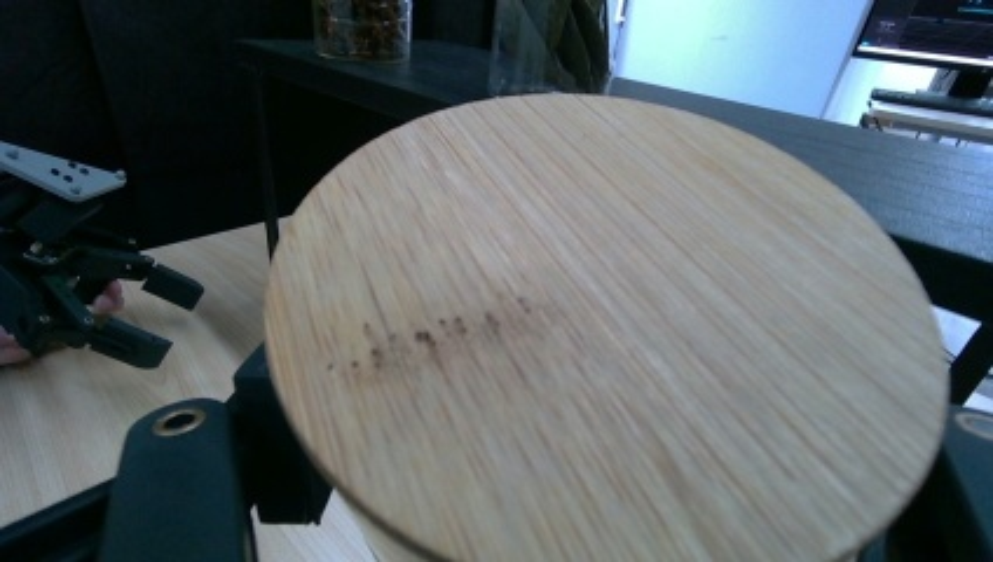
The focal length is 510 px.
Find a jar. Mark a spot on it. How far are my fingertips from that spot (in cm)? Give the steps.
Where the fingertips would meet: pixel (535, 309), depth ~ 11.2 cm
Jar: pixel (359, 26), depth ~ 31.8 cm
Forward = object depth - fingertip depth = 31.8 - 11.2 = 20.6 cm
Right of the fingertips ~ -9.4 cm
Down from the fingertips ~ -16.6 cm
Straight-line distance = sqrt(forward**2 + right**2 + down**2) = sqrt(20.6**2 + (-9.4)**2 + (-16.6)**2) = 28.1 cm
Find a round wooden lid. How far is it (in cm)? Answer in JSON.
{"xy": [605, 345], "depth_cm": 5.6}
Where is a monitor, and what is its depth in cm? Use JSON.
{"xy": [919, 31], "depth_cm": 138.9}
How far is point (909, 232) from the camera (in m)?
0.143
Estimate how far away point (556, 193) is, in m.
0.075
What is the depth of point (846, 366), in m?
0.054
